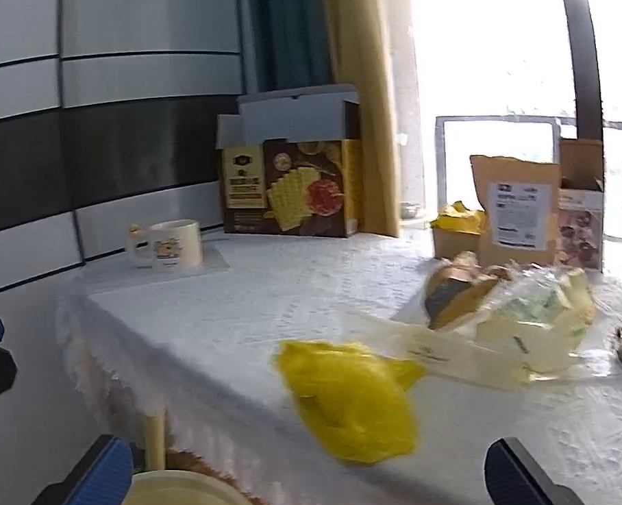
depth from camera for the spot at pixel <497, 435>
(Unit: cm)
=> The depth is 25.0 centimetres.
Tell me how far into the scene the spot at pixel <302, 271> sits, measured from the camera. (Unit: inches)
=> The camera is 27.2 inches from the spot at pixel <302, 271>.
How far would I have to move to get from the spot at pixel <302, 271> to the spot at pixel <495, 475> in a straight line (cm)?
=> Looks like 60.1 centimetres.
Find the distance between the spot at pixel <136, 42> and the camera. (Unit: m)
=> 0.913 metres, roughly.
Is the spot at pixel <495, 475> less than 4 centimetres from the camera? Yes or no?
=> No
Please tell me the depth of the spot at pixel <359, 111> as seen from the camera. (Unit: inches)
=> Close to 36.8 inches.
